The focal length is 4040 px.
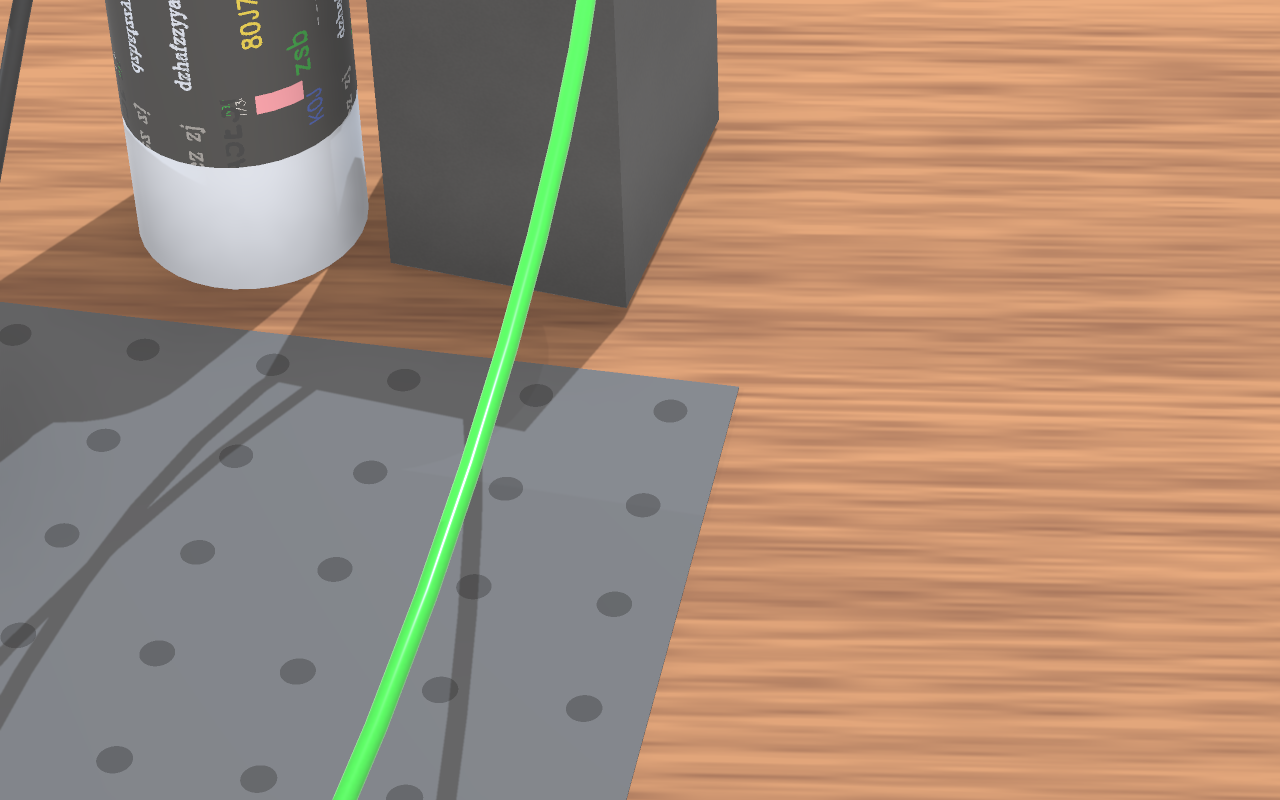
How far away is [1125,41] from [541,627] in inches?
10.52

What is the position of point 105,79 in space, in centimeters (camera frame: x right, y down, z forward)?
(-14.5, -8.7, 109.8)

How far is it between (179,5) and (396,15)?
0.052 m

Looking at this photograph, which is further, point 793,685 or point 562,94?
point 793,685

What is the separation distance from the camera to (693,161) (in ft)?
3.465

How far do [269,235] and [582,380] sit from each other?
0.089 m

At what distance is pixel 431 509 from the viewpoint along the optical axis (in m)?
0.970

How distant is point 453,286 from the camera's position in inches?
40.58

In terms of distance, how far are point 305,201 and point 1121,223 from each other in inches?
8.25

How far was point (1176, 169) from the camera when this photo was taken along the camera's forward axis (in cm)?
105.7

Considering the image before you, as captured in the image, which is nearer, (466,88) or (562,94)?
(562,94)

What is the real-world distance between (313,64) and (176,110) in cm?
3.6

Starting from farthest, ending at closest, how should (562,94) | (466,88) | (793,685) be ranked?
1. (466,88)
2. (793,685)
3. (562,94)

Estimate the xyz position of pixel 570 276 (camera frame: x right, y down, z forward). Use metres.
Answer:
(-0.018, -0.031, 1.018)

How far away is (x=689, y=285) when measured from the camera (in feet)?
3.374

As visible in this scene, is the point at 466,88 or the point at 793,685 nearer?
the point at 793,685

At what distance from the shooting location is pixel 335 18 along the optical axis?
997mm

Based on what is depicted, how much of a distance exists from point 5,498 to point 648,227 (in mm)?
176

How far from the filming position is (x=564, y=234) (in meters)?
1.009

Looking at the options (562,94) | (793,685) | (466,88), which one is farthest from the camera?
(466,88)

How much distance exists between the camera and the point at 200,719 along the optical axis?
0.921 meters

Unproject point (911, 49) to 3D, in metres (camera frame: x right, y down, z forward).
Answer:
(0.074, -0.095, 1.098)

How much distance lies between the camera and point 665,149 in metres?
1.026
